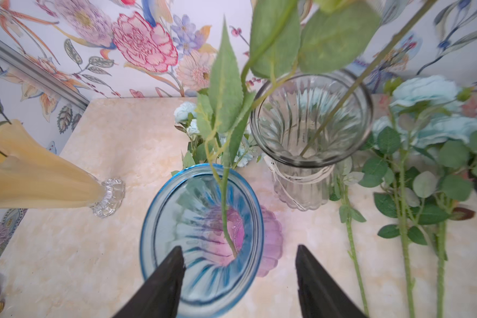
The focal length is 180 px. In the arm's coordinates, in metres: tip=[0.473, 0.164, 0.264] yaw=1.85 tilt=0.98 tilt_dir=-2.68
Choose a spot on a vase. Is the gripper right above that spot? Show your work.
Vase: pixel (182, 221)
Where the gripper would land: (254, 259)
Offset right in the picture: about -0.065 m
Offset up in the picture: about 0.028 m
Picture right, in the arm's axes = (cos(yaw), sin(yaw)) = (cos(1.85), sin(1.85)) = (-0.276, 0.961)
Picture up, in the arm's axes = (-sin(yaw), cos(yaw)) = (-0.961, -0.276)
Move = offset right * picture right + offset up * picture up = -0.065 * (-0.276, 0.961) + 0.028 * (-0.961, -0.276) = (-0.009, -0.070) m
Goal = tip + move = (0.473, 0.164) + (-0.009, -0.070) = (0.464, 0.094) m
Distance to move = sqrt((-0.009)^2 + (-0.070)^2) = 0.071 m
Lined up (within 0.02 m)? 0.071 >= 0.02, so no
